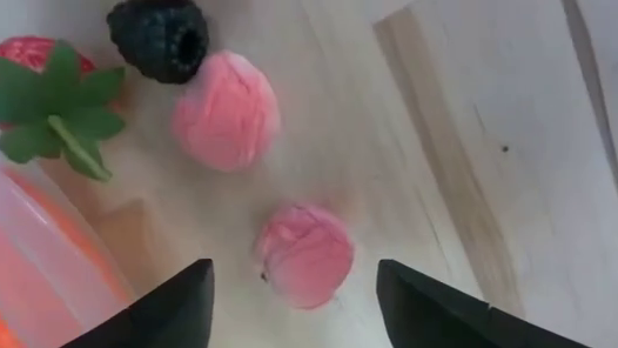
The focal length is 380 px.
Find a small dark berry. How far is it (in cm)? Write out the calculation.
Pixel: (158, 27)
Opposite edges: (113, 41), (208, 41)
Size in the image = 208 - 113 = 95 px
True size ≈ 2.5 cm
Distance = focal length × true size / size in the image = 380 × 2.5 / 95 = 10.0 cm
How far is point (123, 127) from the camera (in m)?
0.118
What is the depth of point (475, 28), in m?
0.102
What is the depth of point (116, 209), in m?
0.134
